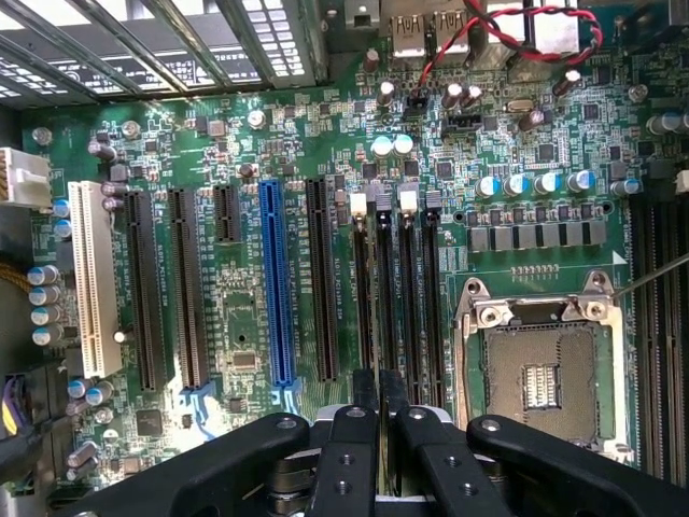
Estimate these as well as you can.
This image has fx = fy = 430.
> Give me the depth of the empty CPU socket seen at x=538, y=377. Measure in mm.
193 millimeters.
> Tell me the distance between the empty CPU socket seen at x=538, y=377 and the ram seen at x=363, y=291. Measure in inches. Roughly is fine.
~4 inches
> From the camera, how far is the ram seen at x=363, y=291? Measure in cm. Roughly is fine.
Somewhere near 19 centimeters.
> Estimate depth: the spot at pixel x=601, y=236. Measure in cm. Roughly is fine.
The depth is 19 centimeters.
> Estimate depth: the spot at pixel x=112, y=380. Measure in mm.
Approximately 200 millimeters.
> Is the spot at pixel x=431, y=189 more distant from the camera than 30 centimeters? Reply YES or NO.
NO
